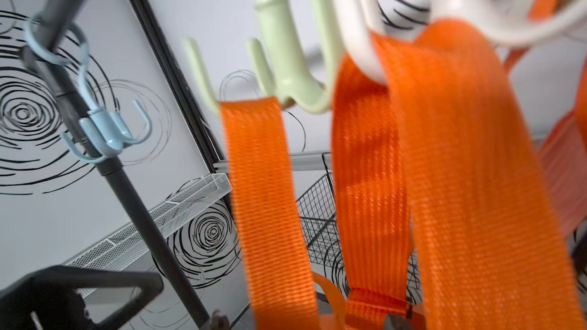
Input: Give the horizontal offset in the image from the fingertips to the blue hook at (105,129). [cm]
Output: left: 20.8
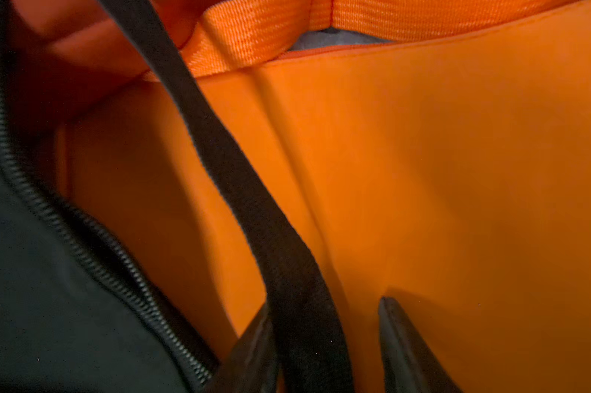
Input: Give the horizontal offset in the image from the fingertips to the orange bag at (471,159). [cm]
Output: right: 5.5
